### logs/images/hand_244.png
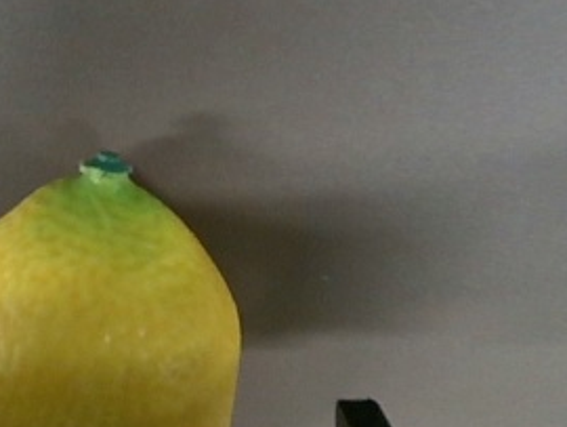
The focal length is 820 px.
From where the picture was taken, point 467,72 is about 170 mm away.
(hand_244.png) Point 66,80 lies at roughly 170 mm from the camera.
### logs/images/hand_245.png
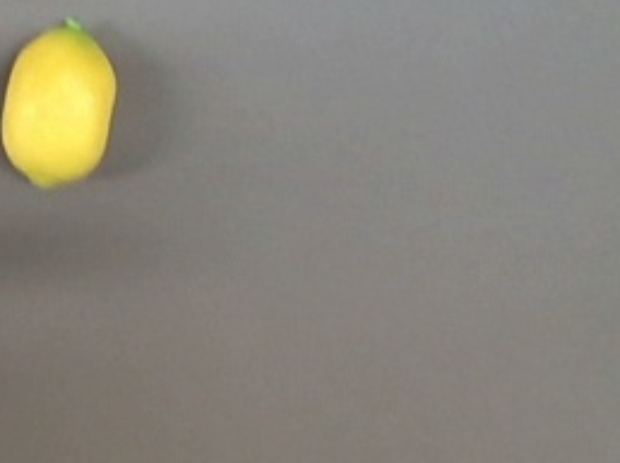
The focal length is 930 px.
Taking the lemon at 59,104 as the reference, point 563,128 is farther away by 110 mm.
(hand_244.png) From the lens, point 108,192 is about 166 mm away.
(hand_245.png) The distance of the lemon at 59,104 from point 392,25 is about 201 mm.
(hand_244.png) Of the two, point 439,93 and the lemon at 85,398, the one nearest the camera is the lemon at 85,398.
